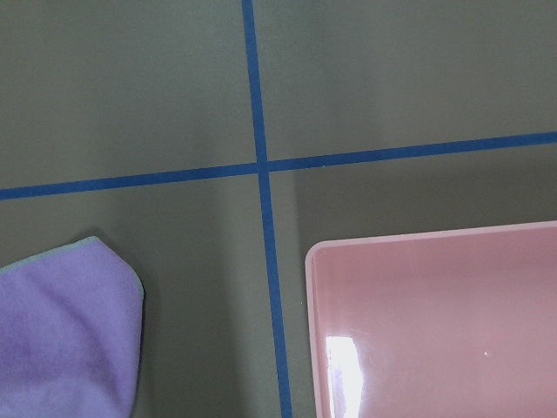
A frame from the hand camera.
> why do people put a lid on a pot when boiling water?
It traps heat so the water boils faster.
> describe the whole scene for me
A grey surface is split by two blue lines that cross. A purple cloth is at the lower left and a smooth pink tray-like object is at the lower right, both cut off by the frame. The upper part of the surface is clear apart from the lines.
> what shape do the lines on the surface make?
They cross each other to make a plus shape.
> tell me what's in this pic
A purple cloth and a pink tray-like item on a grey surface marked with two crossing blue lines.
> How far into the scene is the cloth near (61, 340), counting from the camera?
0.366 m
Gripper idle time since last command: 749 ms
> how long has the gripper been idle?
749 ms
